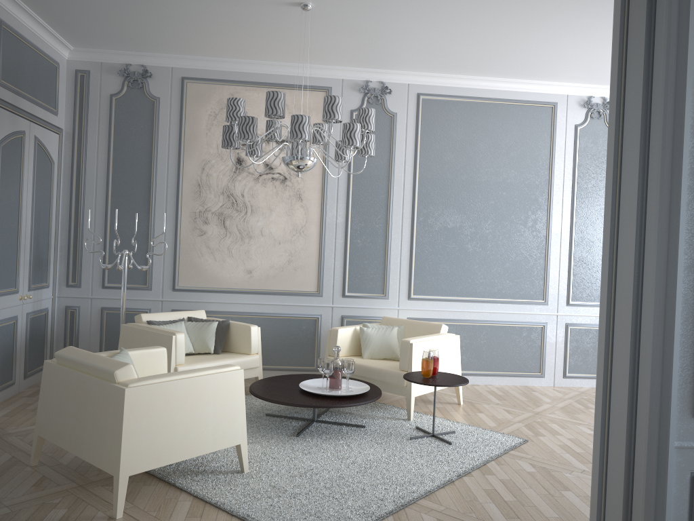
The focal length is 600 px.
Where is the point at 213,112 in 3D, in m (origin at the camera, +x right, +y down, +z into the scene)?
(-1.16, -1.19, 5.19)

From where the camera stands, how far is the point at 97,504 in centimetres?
267

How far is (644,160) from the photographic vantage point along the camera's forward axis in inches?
71.5

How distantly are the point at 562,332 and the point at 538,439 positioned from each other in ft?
5.95

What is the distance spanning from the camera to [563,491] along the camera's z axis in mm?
3050

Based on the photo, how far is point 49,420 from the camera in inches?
117

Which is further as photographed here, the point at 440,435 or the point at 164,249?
the point at 164,249

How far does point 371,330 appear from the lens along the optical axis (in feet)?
15.6

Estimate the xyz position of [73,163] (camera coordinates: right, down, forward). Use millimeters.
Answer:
(-2312, -733, 5080)

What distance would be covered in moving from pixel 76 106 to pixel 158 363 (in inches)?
107

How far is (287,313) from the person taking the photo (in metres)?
5.27

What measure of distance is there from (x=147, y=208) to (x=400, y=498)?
3.40 m

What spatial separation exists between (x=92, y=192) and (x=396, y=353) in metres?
2.89

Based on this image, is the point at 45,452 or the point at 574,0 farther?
the point at 574,0

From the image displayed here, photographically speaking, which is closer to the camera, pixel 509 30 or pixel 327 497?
pixel 327 497

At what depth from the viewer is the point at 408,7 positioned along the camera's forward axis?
12.7ft

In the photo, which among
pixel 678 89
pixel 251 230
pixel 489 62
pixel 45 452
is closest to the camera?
pixel 678 89

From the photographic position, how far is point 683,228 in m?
1.73

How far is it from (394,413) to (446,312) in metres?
1.36

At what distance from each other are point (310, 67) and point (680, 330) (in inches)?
162

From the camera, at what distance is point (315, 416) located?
4007 millimetres

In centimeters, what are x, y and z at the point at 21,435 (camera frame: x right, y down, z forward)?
(-191, 109, 353)

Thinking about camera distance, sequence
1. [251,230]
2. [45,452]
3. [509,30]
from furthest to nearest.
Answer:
[251,230] → [509,30] → [45,452]
